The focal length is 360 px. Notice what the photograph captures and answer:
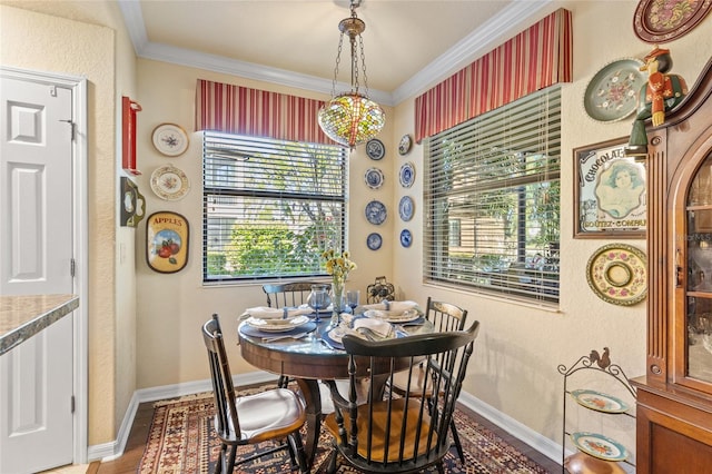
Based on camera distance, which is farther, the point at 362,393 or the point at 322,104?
the point at 322,104

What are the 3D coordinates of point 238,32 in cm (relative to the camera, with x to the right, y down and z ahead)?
(-88, -153, 266)

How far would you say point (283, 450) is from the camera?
2.04 meters

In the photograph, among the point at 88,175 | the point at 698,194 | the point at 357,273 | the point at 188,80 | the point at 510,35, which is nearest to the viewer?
the point at 698,194

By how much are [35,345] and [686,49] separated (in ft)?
11.7

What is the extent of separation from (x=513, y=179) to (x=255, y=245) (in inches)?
87.7

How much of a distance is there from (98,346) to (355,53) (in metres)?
2.76

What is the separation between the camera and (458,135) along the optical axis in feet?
9.80

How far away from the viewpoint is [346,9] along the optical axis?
2.36 meters

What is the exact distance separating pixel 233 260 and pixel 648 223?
2.90m

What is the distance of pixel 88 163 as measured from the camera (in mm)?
2076

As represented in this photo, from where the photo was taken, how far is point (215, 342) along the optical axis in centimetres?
148

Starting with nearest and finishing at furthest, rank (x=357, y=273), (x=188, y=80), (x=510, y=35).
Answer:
(x=510, y=35), (x=188, y=80), (x=357, y=273)

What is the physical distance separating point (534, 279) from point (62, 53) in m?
3.15

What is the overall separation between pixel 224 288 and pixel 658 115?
305 centimetres

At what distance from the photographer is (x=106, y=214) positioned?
2.12m

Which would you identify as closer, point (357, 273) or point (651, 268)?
point (651, 268)

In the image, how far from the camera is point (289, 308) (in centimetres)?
229

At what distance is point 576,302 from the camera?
2.05 metres

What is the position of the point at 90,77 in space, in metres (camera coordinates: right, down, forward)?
(-1.54, -0.93, 2.06)

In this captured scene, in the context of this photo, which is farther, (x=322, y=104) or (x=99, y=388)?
(x=322, y=104)

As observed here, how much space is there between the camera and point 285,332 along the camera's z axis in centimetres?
189

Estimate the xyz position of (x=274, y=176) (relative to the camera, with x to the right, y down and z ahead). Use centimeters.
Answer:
(-77, -57, 336)
